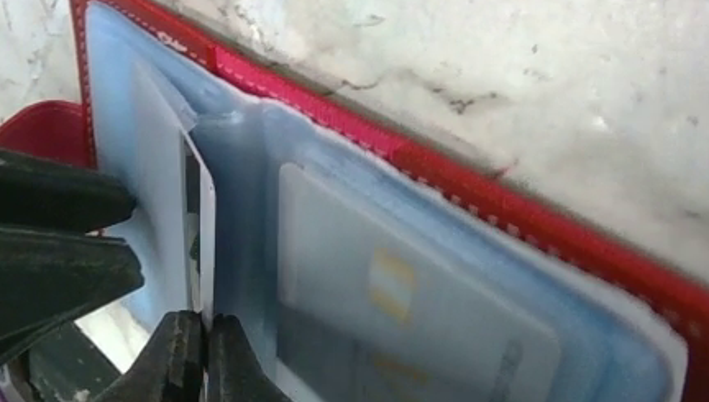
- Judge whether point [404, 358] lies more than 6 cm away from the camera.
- yep
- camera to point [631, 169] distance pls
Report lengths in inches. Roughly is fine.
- 4 in
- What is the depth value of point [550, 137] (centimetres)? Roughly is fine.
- 10 cm
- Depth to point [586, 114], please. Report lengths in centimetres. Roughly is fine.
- 9 cm
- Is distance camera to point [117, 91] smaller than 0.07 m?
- nope
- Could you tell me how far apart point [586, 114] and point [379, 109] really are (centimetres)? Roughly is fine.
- 3 cm
